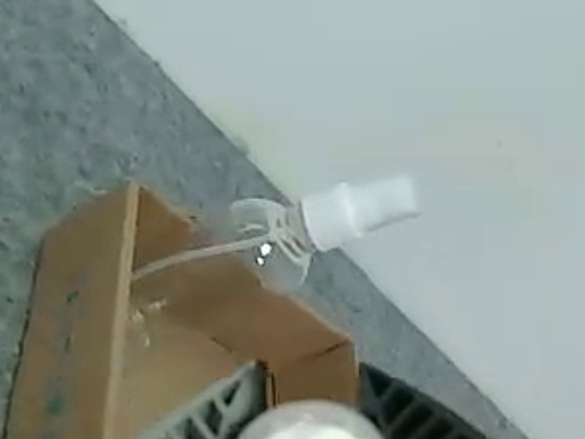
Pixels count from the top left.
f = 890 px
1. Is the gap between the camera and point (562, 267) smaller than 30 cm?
no
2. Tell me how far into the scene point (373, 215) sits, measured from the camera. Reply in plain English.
That's 29.3 cm.
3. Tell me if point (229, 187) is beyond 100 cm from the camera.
no
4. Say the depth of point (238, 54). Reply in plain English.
Point (238, 54) sits about 50.3 cm away.
